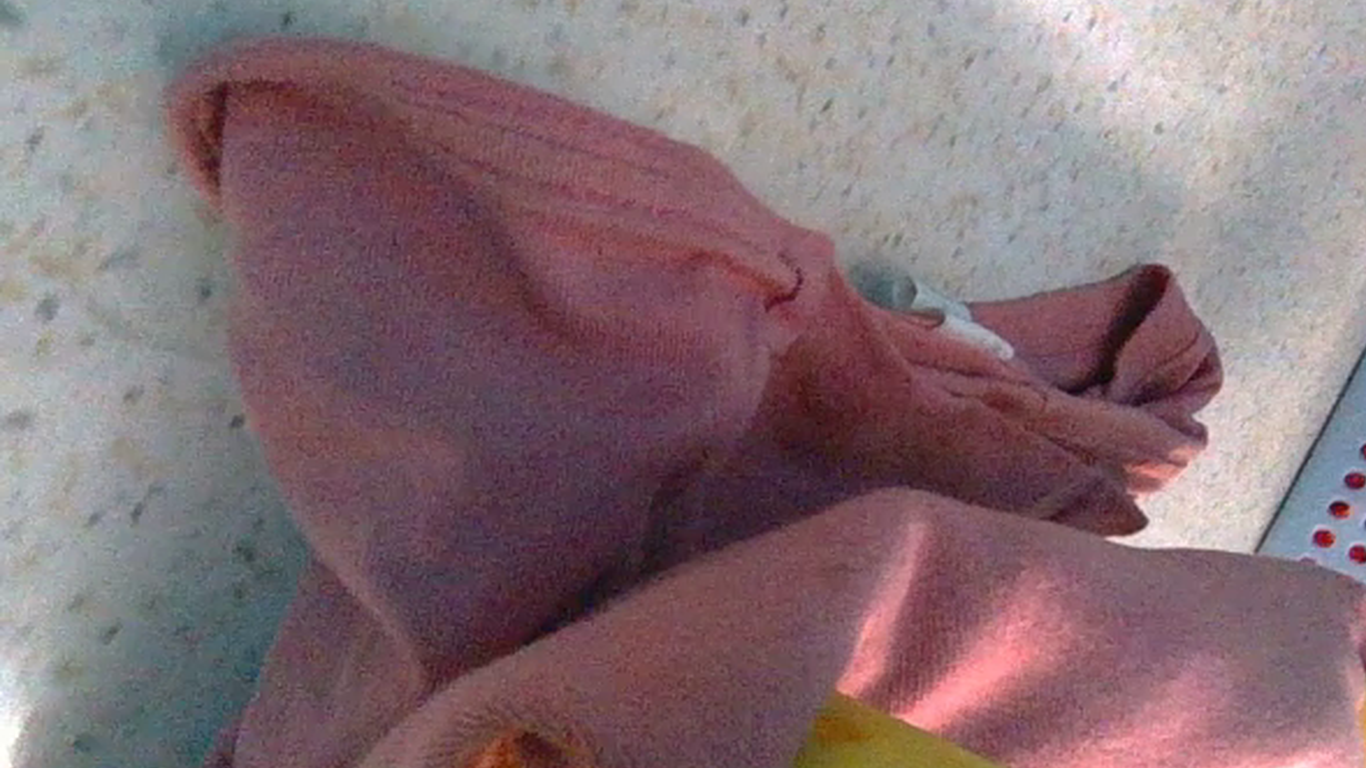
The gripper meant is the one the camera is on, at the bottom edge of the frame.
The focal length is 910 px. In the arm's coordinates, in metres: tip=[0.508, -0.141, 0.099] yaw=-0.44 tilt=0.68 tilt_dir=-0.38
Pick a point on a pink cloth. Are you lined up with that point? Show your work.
Pink cloth: pixel (631, 490)
Spot straight below the gripper: (571, 561)
Offset right in the picture ~ 0.012 m
Offset up in the picture ~ 0.005 m
Picture right, in the arm's axes = (cos(yaw), sin(yaw)) = (cos(-0.44), sin(-0.44)) = (0.905, -0.426)
Picture up, in the arm's axes = (-sin(yaw), cos(yaw)) = (0.426, 0.905)
Move = offset right * picture right + offset up * picture up = 0.012 * (0.905, -0.426) + 0.005 * (0.426, 0.905) = (0.013, -0.001) m
Target = tip + move = (0.508, -0.141) + (0.013, -0.001) = (0.521, -0.142) m
Distance to move = sqrt(0.013**2 + (-0.001)**2) = 0.013 m
Lined up (within 0.02 m)? 0.013 < 0.02, so yes
